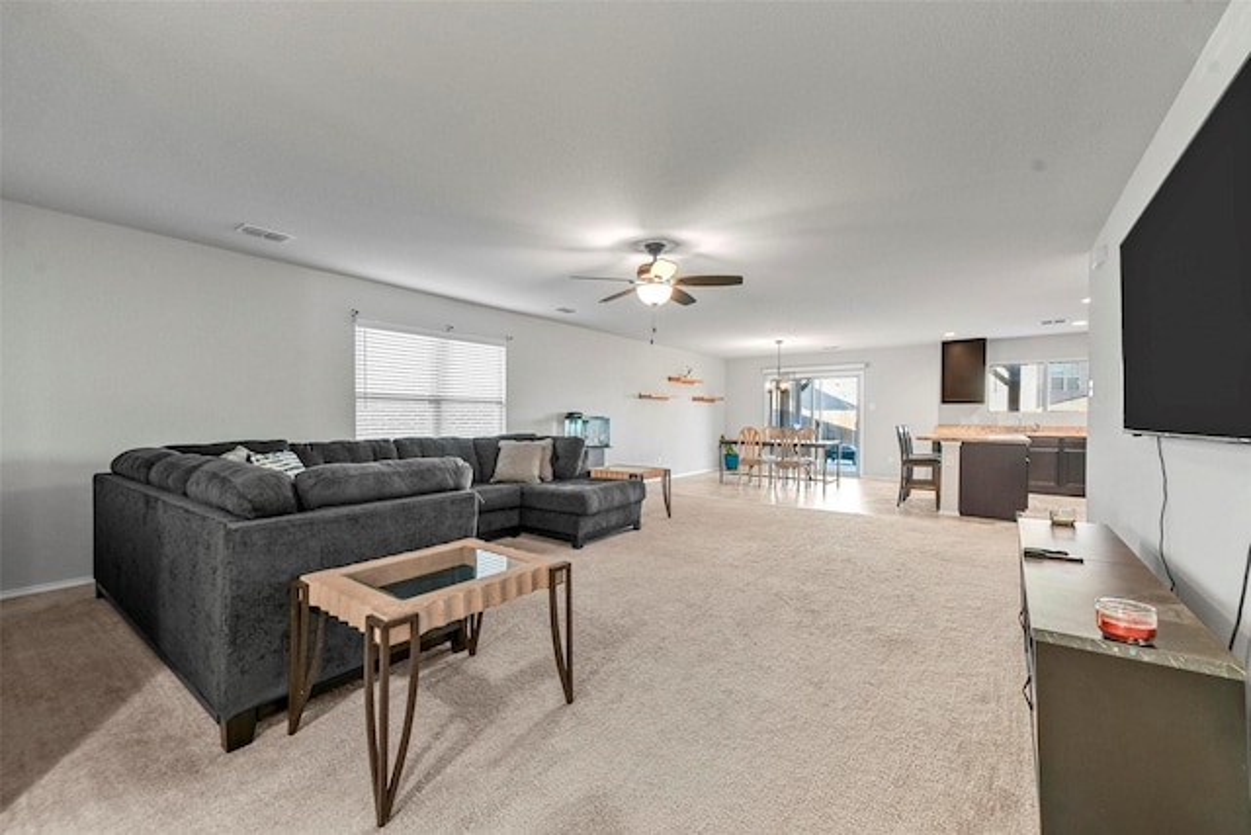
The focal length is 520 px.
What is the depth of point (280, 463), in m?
3.516
